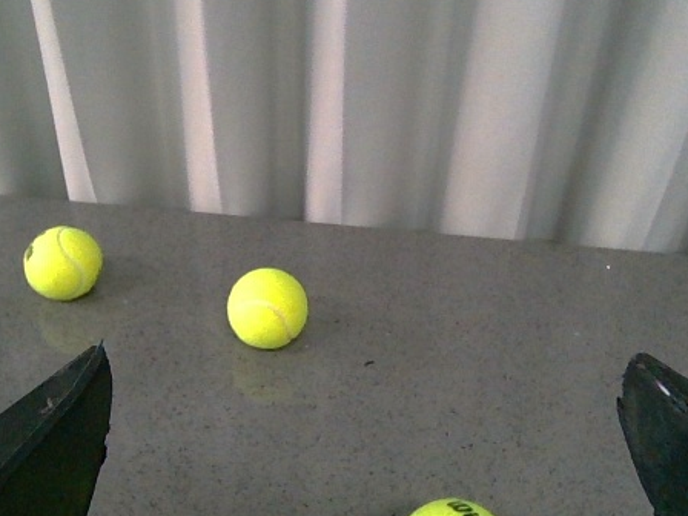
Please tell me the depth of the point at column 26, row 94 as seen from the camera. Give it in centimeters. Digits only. 69.7
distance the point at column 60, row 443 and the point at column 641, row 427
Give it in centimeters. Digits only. 8.6
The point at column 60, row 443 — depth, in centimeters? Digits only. 8.0
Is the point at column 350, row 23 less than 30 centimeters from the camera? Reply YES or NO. NO
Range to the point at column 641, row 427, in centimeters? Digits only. 9.8
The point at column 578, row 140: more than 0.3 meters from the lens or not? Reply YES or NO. YES
